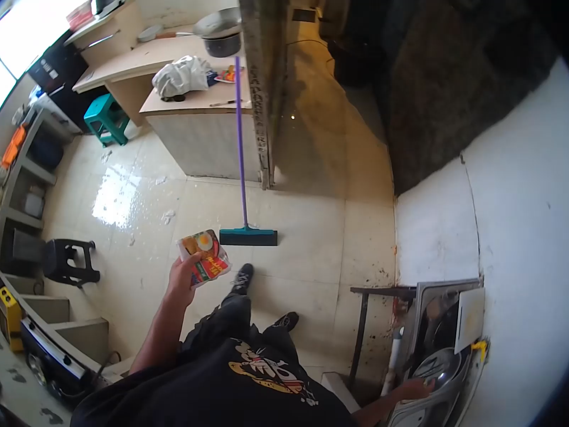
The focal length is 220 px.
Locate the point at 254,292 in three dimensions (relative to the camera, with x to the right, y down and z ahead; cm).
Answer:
(-18.3, 49.8, 131.4)

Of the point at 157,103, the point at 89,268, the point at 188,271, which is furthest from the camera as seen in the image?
the point at 89,268

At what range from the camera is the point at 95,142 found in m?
1.524

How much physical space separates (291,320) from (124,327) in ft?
4.339

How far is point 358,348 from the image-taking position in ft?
3.415

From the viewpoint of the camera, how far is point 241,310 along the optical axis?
1.993ft

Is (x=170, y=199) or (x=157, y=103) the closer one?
(x=157, y=103)

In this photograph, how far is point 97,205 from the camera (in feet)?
4.764

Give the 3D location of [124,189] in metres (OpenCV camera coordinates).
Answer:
(-1.355, -0.208, 1.492)

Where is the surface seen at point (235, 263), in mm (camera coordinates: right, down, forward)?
(-312, 324, 1359)

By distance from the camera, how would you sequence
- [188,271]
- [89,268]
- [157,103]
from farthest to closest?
[89,268]
[157,103]
[188,271]

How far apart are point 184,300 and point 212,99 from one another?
841mm

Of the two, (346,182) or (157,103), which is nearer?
(157,103)

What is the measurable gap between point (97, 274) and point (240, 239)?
132.5 cm

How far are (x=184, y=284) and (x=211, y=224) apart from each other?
1.117 meters

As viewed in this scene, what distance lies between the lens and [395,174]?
1514mm

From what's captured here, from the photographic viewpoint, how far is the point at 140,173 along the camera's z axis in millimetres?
1534

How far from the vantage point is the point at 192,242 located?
46.1 centimetres

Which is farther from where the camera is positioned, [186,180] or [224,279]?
[186,180]

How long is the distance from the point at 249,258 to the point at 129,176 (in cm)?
130.1

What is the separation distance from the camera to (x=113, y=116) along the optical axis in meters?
1.384

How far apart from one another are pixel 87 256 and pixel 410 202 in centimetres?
252.4

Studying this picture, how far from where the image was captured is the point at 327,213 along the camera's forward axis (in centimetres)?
148.3
